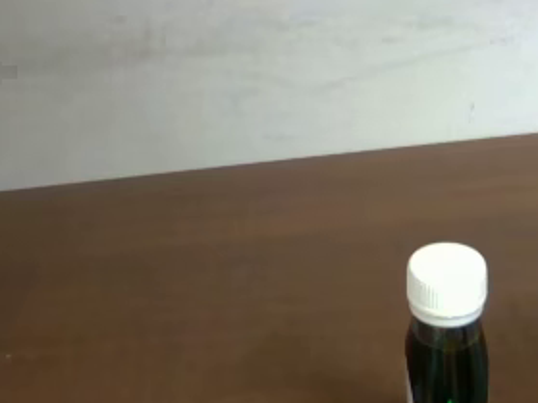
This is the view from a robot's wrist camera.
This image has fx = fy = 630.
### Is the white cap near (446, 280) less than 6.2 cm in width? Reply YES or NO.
YES

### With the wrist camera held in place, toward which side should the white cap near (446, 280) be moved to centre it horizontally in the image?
left

